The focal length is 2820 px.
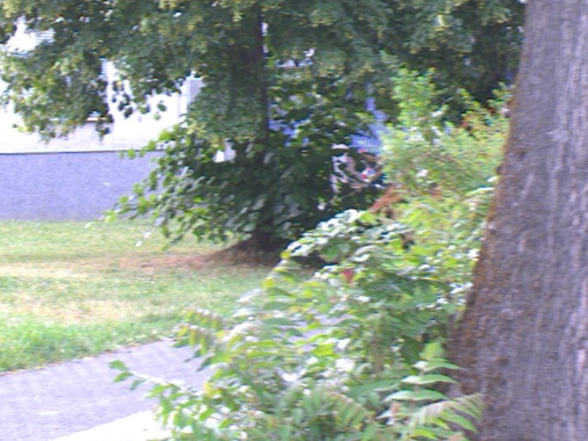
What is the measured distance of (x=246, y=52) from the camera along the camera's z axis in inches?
895

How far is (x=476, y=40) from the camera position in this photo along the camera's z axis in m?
22.2

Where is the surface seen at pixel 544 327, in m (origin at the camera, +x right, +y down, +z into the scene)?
(0.60, 0.26, 6.85)

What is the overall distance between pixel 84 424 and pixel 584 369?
215 inches

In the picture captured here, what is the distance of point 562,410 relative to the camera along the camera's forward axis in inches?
268

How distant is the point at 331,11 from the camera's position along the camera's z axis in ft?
72.8

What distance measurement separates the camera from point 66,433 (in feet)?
38.3

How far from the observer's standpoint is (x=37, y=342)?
15215 millimetres

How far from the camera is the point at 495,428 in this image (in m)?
6.73

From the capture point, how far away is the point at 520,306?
6.90 metres

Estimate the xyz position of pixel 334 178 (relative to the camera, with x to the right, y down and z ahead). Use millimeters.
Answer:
(354, -371, 24870)

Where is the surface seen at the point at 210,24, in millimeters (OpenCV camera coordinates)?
(-664, -1546, 22291)

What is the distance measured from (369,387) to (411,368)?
0.20 m

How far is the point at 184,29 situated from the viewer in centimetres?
2253
